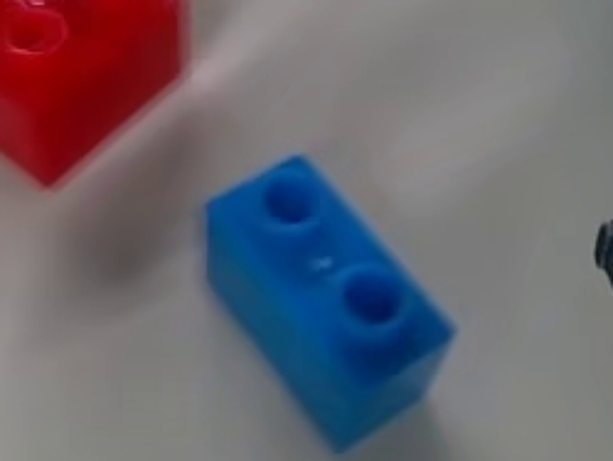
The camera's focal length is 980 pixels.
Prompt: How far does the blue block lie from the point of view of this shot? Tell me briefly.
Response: The blue block has a depth from the camera of 11.7 centimeters.

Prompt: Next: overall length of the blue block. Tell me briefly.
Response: Based on the photo, the length of the blue block is estimated at 3.6 centimeters.

